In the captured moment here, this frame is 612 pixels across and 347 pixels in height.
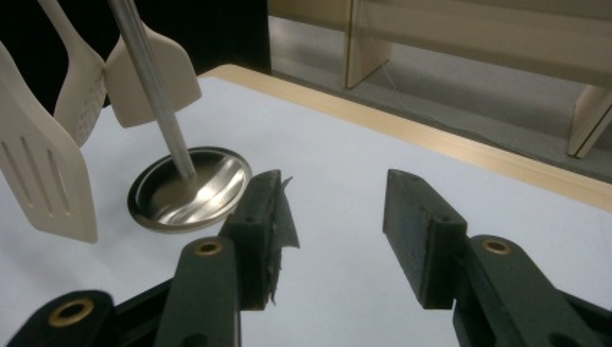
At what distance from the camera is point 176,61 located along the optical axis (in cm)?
32.7

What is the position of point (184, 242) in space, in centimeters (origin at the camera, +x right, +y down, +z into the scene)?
(-12.5, 7.1, 32.3)

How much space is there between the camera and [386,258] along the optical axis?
1.002 feet

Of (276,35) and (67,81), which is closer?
(67,81)

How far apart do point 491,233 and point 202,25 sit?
1.341m

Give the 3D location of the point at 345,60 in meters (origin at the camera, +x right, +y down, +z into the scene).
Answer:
(0.232, -0.655, 1.809)

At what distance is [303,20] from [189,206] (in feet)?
5.781

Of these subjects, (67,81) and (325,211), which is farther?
(325,211)

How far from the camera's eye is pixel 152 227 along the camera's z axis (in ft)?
1.088

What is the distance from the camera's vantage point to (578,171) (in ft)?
4.443

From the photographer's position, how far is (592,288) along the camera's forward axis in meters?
0.278

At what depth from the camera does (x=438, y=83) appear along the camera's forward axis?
6.415 feet

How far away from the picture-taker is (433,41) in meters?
1.475

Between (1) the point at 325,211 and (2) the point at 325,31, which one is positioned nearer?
(1) the point at 325,211

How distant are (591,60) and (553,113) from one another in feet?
1.858

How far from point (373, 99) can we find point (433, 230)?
184.5 centimetres

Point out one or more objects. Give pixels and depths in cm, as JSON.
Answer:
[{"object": "beige slotted spoon", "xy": [80, 93], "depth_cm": 26.7}, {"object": "plain spatula", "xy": [178, 80], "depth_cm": 33.9}, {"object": "beige slotted spatula", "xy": [48, 180], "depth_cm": 20.0}]

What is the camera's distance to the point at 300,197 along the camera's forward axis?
14.46 inches
